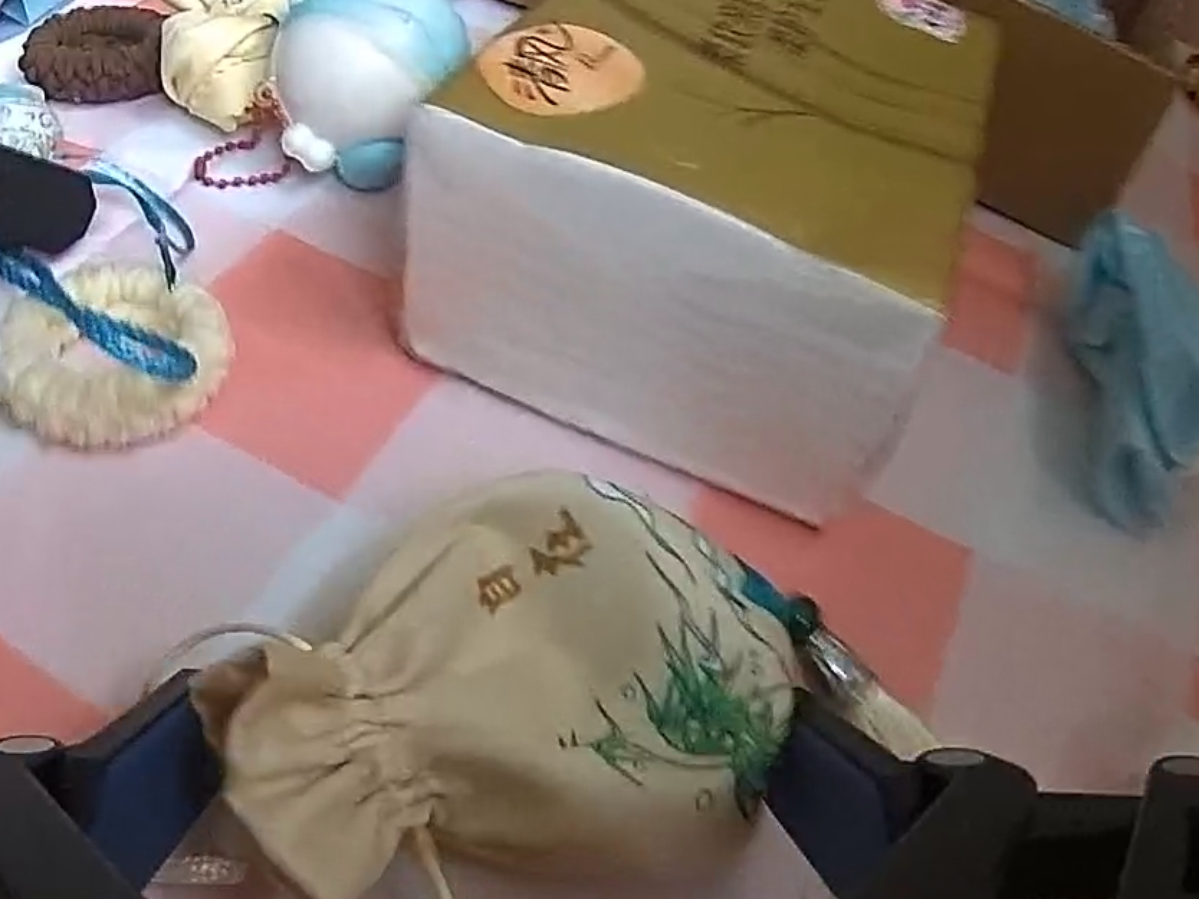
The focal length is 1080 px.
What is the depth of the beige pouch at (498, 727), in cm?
13.6
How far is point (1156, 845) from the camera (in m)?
0.069
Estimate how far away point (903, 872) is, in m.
0.071
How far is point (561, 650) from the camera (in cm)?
12.7
